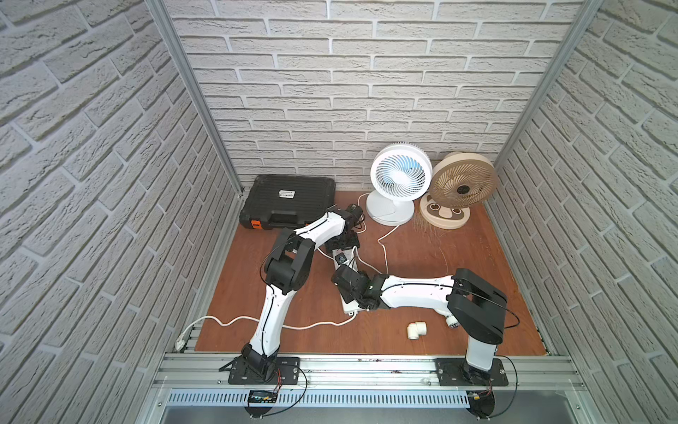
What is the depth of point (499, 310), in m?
0.489
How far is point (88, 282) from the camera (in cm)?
53.8
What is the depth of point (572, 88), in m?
0.769
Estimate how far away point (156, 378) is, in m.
0.746
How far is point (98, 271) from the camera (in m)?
0.561
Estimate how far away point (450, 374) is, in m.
0.749
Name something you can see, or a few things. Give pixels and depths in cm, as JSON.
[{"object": "white fan power cable", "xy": [383, 235], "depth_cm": 105.2}, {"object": "white desk fan", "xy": [400, 174], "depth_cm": 90.5}, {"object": "white power strip cable", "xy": [179, 343], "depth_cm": 82.6}, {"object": "white vent grille strip", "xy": [234, 399], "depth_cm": 71.2}, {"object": "black plastic tool case", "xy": [274, 202], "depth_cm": 108.8}, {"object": "beige bear desk fan", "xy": [461, 182], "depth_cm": 92.1}]
